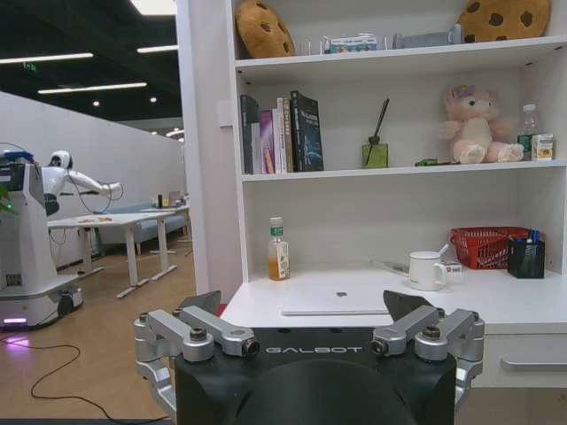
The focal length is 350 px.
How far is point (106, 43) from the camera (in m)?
6.093
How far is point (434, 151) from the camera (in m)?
1.244
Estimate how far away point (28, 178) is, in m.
2.701
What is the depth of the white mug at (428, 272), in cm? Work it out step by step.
Real span ≈ 10.8 cm
Opposite edges: (428, 251), (428, 290)
Span in pixels = 290 - 251 = 39 px
Depth = focal length × real span / span in pixels = 350 × 10.8 / 39 = 96.9 cm
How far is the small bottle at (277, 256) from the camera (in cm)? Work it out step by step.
Real span ≈ 20.3 cm
Opposite edges: (276, 217), (279, 280)
Span in pixels = √((279 - 276)² + (280 - 217)²) = 63 px
Depth = focal length × real span / span in pixels = 350 × 20.3 / 63 = 112.8 cm
